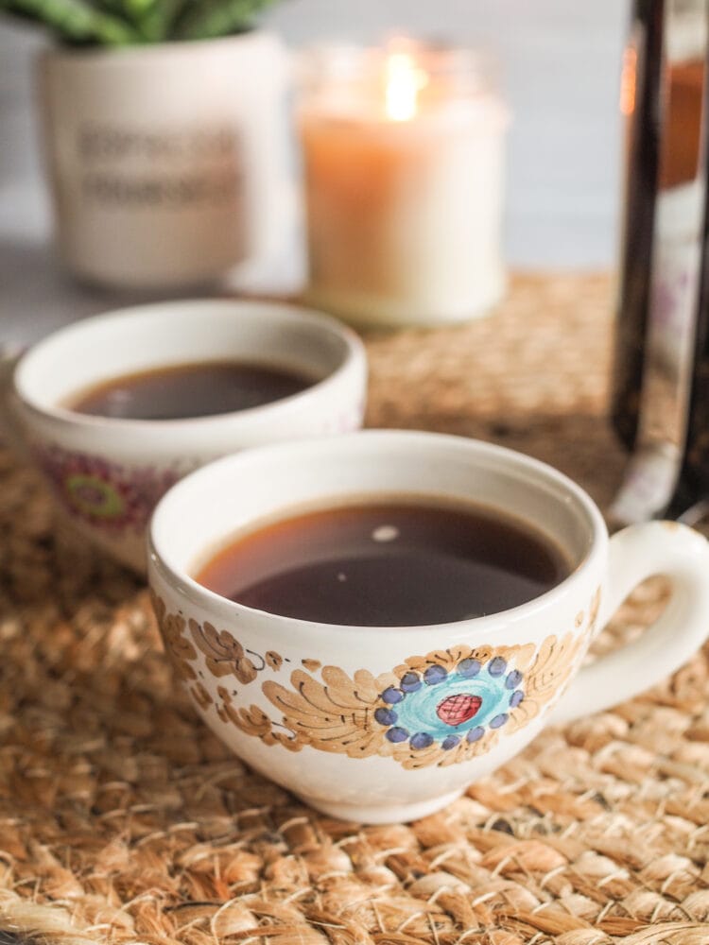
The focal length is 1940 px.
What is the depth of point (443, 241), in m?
0.69
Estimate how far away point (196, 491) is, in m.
0.46
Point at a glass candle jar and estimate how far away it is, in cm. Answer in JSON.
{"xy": [404, 181], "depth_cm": 67.8}
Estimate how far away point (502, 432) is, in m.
0.60
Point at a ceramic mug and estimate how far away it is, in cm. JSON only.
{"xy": [169, 450], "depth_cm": 49.0}
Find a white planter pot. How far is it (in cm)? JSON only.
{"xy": [168, 158], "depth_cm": 70.5}
